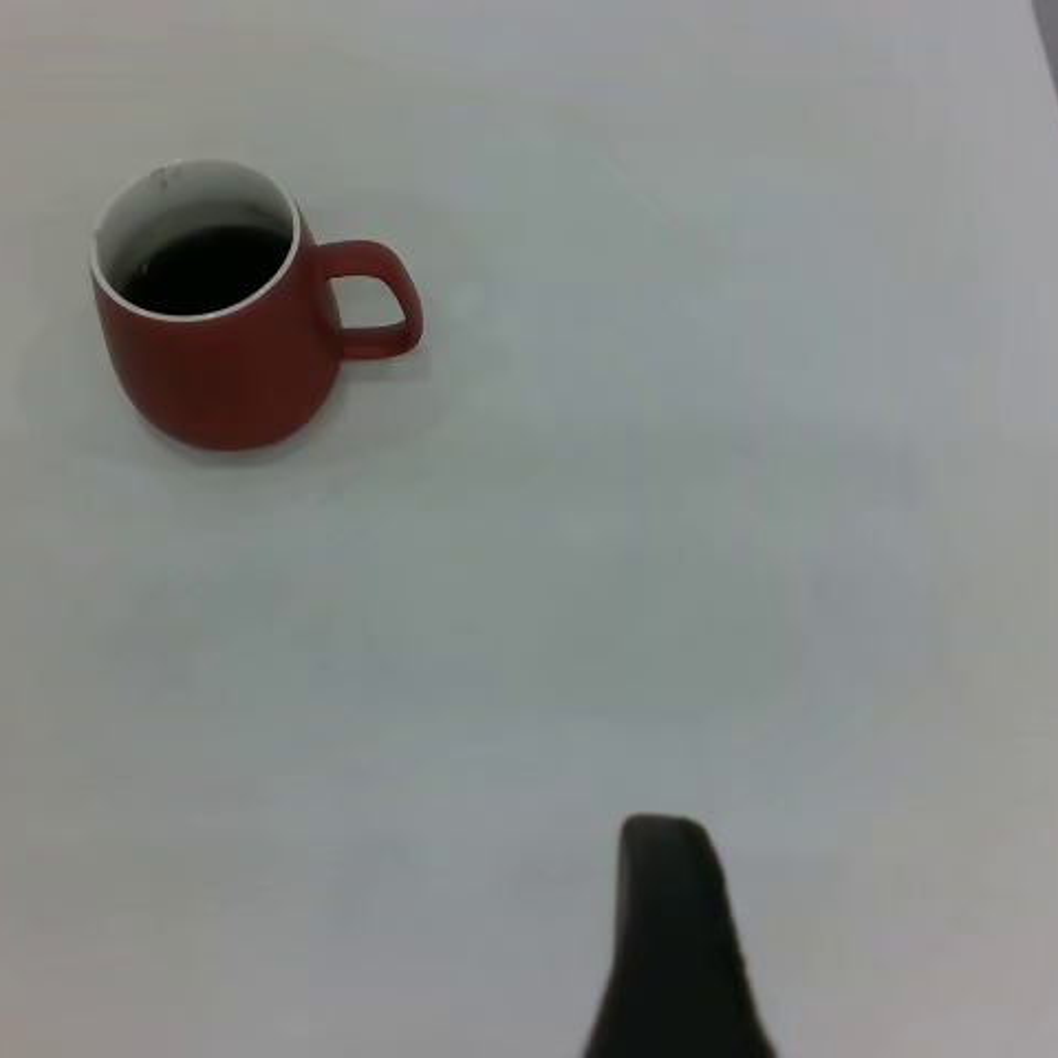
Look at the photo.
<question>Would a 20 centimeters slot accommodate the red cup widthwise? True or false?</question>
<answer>True</answer>
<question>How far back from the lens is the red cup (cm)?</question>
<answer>The red cup appears at a camera distance of 51.8 centimeters.</answer>
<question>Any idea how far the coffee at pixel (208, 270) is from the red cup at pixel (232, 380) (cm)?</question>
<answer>The real-world distance between the coffee at pixel (208, 270) and the red cup at pixel (232, 380) is approximately 6.5 centimeters.</answer>
